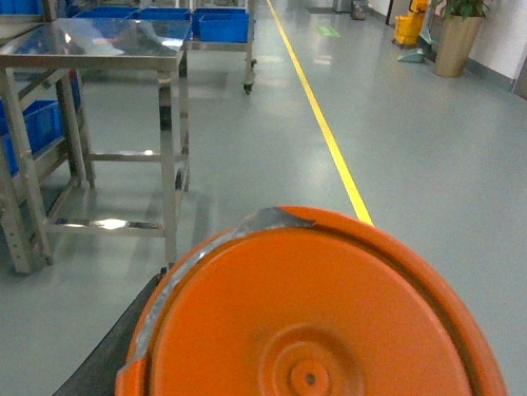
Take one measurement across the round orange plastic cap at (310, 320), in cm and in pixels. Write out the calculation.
Physical size ≈ 5.7 cm
Endpoints: (138, 320), (474, 320)
Apparent size = 474 - 138 = 336 px
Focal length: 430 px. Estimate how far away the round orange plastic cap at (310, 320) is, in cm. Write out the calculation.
Depth = focal length * physical size / apparent size = 430 * 5.7 / 336 = 7.3 cm
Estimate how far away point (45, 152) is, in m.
1.803
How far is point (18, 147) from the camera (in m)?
1.336
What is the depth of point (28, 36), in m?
1.399
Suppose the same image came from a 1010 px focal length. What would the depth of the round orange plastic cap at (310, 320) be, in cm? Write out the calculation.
Depth = focal length * physical size / apparent size = 1010 * 5.7 / 336 = 17.1 cm
